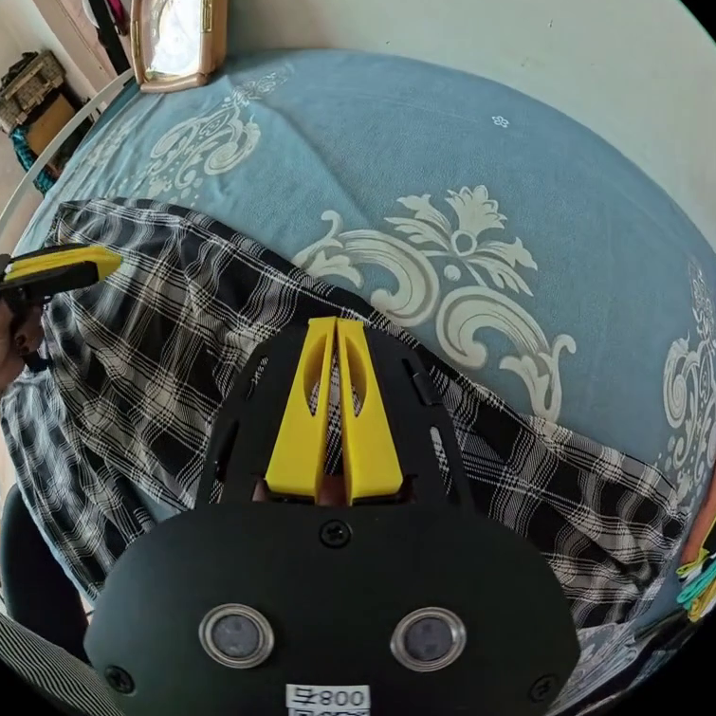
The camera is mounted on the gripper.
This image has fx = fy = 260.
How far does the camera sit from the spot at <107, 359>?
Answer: about 7.7 in
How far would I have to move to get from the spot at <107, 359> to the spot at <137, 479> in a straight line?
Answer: about 4.9 in
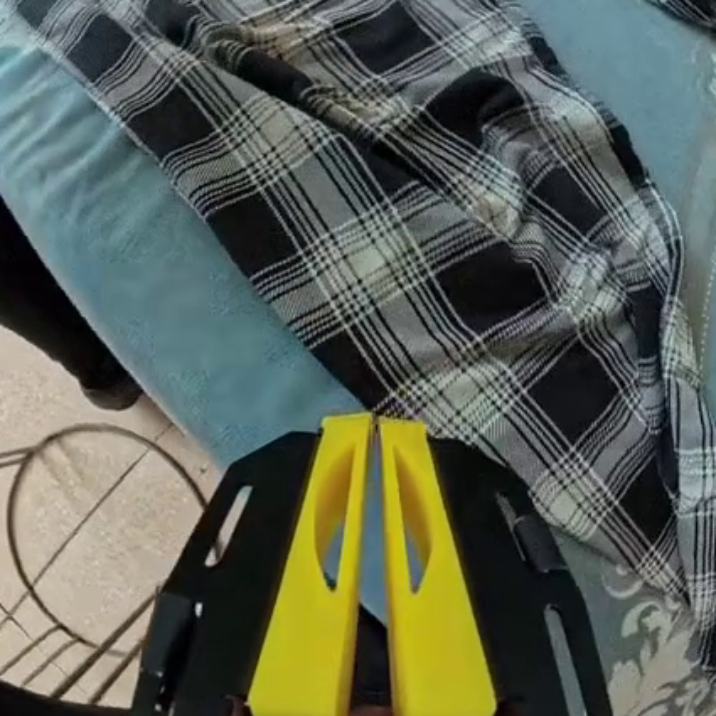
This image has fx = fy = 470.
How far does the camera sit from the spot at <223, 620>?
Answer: about 2.5 in
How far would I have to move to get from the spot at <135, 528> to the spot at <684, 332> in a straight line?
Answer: about 35.7 in
